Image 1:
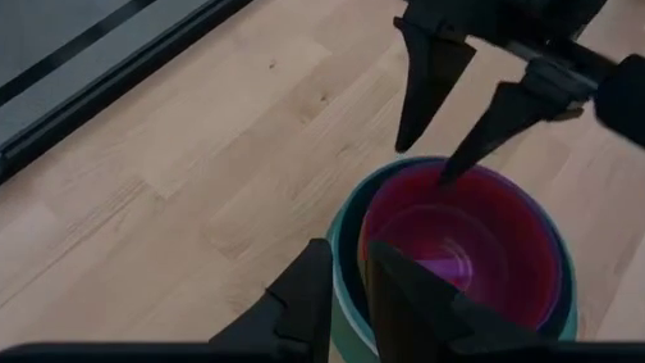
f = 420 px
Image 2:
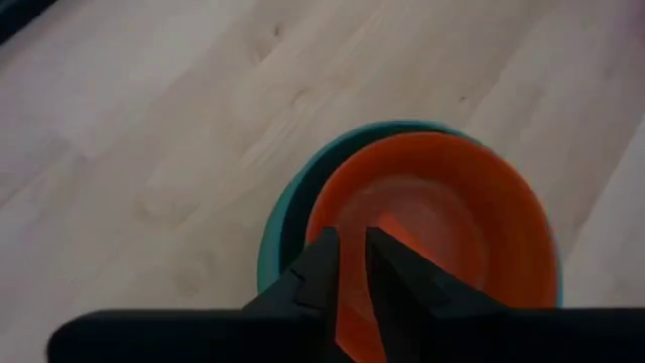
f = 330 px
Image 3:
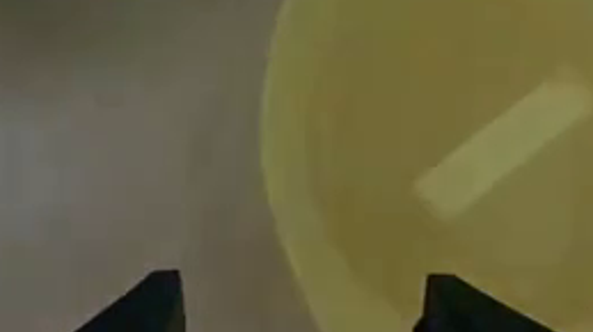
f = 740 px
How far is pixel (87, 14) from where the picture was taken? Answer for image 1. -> around 1.524 m
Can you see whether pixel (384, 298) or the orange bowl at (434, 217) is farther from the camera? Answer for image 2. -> the orange bowl at (434, 217)
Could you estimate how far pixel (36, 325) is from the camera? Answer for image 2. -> around 0.227 m
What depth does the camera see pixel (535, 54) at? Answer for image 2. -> around 0.309 m
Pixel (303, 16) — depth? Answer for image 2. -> around 0.297 m
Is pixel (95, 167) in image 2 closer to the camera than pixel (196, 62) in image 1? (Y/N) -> Y
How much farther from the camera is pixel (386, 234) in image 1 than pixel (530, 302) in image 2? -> 0.116 m
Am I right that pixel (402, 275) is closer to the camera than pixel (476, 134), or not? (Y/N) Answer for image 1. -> Y
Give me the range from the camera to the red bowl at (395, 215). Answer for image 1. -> around 0.287 m
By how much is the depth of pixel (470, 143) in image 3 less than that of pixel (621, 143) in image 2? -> 0.111 m
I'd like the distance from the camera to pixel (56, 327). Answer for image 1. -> around 0.319 m
